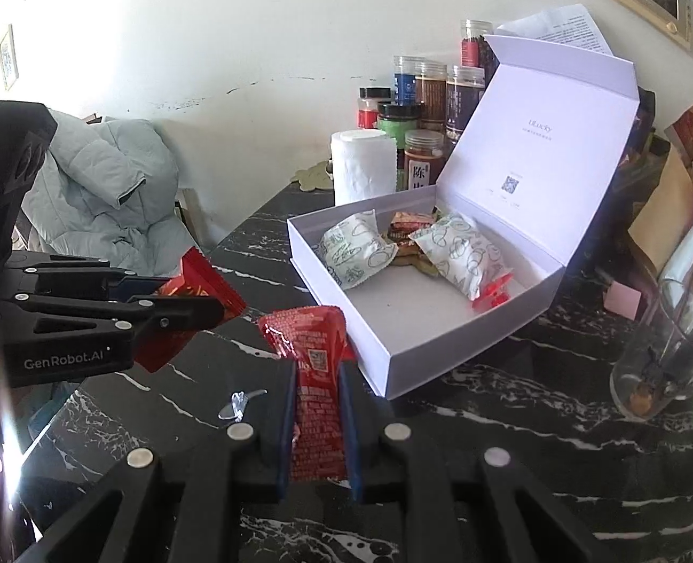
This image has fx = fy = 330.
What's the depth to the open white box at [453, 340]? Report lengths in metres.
The camera is 0.241 metres from the open white box at [453, 340].
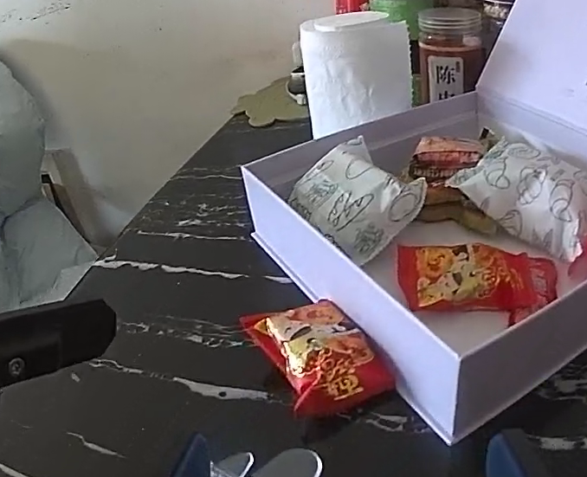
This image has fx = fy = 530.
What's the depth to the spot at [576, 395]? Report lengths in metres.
The camera is 0.235 metres from the spot at [576, 395].
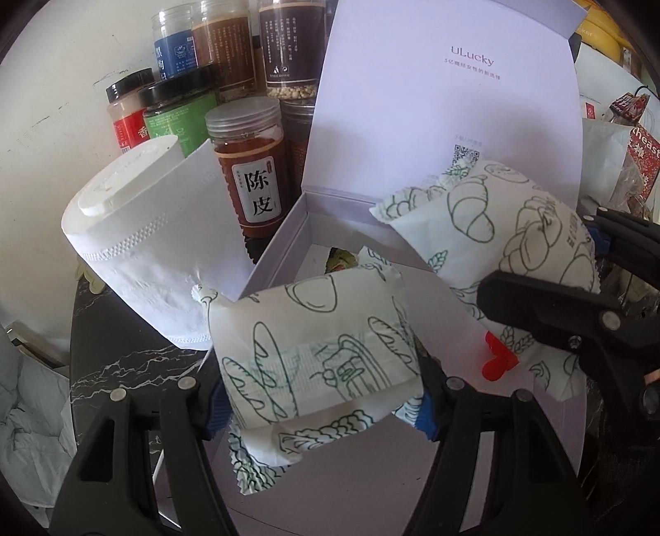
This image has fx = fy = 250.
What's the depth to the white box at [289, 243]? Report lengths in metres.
The camera is 0.171 metres from the white box at [289, 243].
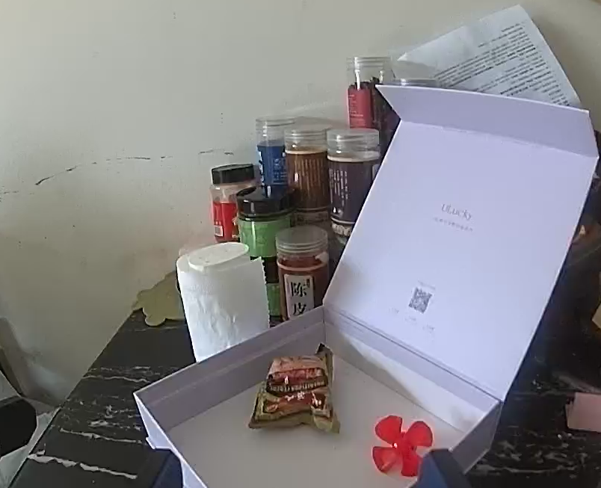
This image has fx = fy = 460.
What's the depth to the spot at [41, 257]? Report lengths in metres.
The camera is 0.764 metres from the spot at [41, 257].
